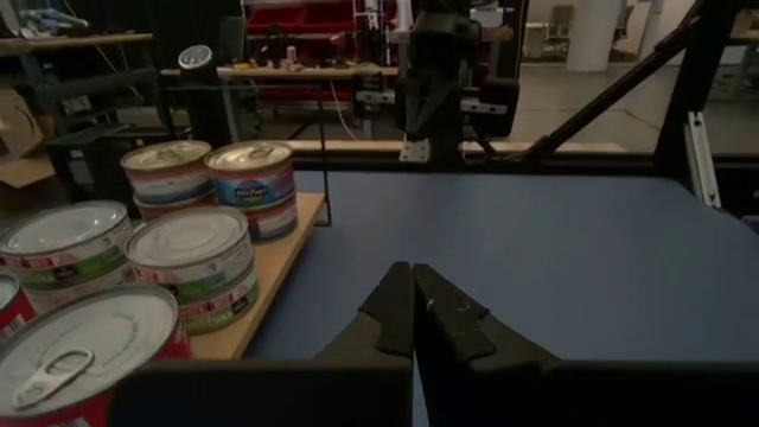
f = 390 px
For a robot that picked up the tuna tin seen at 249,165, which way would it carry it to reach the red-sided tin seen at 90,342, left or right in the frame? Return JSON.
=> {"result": "left"}
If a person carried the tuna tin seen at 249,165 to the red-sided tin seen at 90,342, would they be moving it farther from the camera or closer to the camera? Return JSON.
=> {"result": "closer"}
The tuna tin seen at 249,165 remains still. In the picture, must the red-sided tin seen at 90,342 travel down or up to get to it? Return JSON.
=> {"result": "up"}
